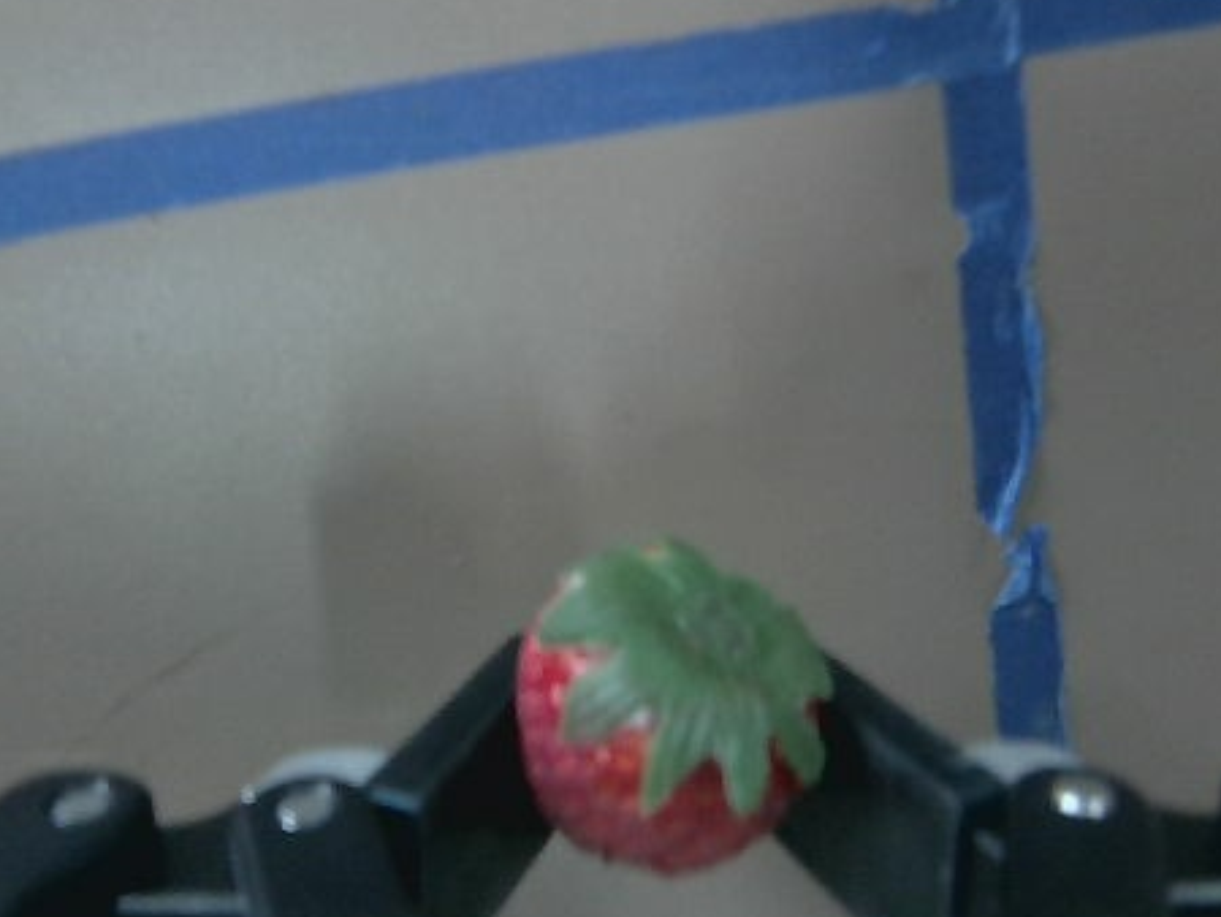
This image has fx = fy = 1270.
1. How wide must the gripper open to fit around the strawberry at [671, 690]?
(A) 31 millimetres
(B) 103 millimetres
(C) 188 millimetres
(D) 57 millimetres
(A) 31 millimetres
